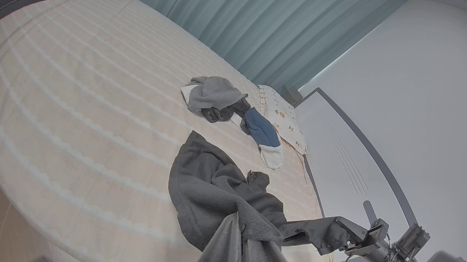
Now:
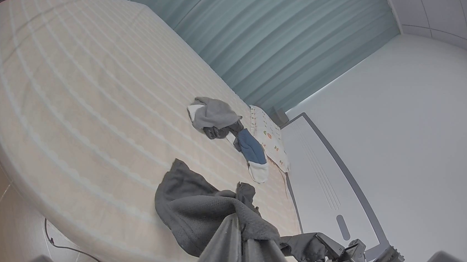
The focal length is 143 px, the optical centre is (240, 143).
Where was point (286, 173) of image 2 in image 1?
[304, 155]
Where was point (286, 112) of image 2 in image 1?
[299, 89]
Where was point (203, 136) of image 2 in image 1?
[202, 119]
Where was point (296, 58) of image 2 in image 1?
[303, 29]
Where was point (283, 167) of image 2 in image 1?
[300, 149]
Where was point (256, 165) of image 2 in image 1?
[268, 148]
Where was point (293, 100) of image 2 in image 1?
[305, 76]
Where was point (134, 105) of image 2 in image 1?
[115, 94]
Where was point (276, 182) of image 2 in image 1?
[293, 167]
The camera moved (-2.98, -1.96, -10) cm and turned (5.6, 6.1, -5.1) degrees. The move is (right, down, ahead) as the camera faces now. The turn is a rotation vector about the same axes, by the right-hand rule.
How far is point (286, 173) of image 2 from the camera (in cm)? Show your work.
Same point in image 1: (304, 155)
Lens distortion: small
Corrected for the turn = (304, 155) rotated by (-5.6, -6.1, 5.1) degrees = (285, 173)
Parallax in x = 285 - 286 = -1 px, too small to triangulate
Estimated depth ~ 116.9 cm
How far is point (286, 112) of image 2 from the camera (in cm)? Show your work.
Same point in image 1: (299, 89)
Lens distortion: too large to triangulate
Estimated depth ~ 186.6 cm
